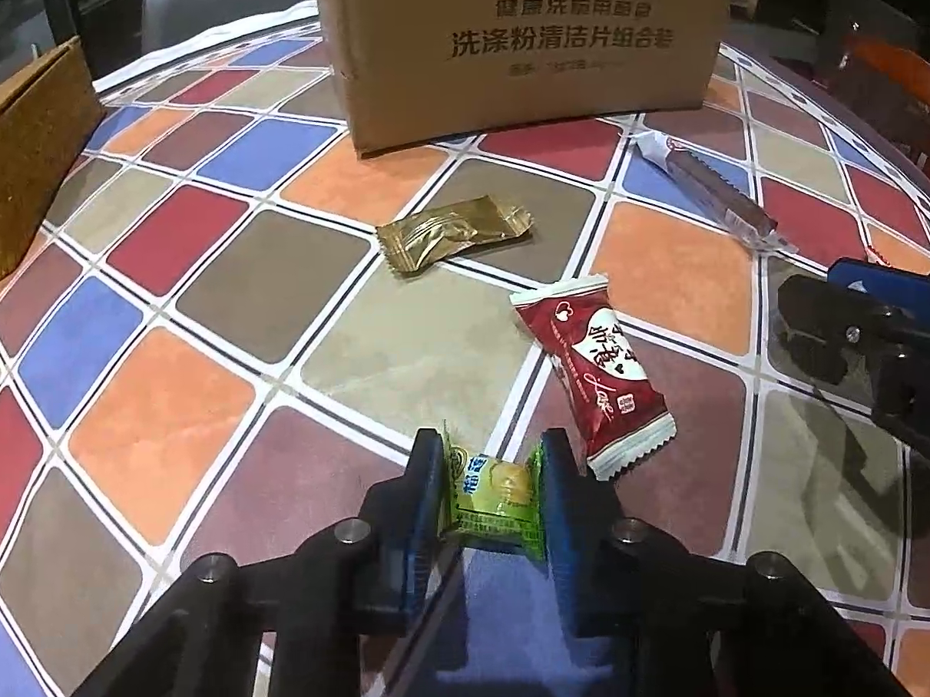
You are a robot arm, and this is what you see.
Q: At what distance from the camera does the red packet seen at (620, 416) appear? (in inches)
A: From the viewpoint of this photo, the red packet seen at (620, 416) is 4.9 inches away.
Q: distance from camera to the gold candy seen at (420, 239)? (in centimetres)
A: In camera coordinates, the gold candy seen at (420, 239) has a depth of 17.8 centimetres.
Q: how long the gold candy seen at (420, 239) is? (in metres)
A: In real life, the gold candy seen at (420, 239) is about 0.058 metres long.
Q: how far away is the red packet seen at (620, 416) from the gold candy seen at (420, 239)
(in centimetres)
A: The red packet seen at (620, 416) lies at a distance from the gold candy seen at (420, 239) of about 10.1 centimetres.
